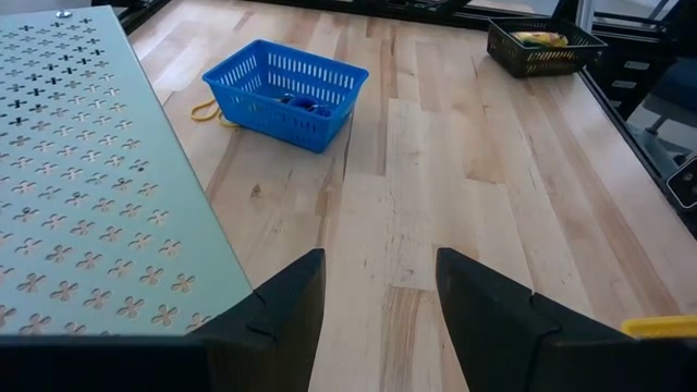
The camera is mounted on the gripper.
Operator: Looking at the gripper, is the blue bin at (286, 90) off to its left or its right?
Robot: Left
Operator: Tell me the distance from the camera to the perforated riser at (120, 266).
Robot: 114 mm
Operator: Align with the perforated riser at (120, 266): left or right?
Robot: Left
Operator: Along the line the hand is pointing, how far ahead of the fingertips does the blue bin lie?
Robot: 375 mm
